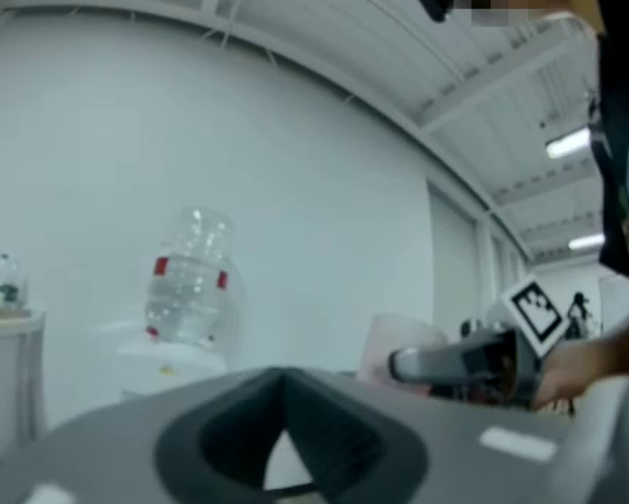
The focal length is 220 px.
- Does this frame include the dispenser? Answer in JSON.
- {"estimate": true}
- What depth would a depth sensor at the camera report for the spot at [167, 359] in m? Answer in JSON.
- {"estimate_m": 0.47}
- depth of the spot at [266, 118]
Measure in m. Answer in JSON.
- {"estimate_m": 1.24}
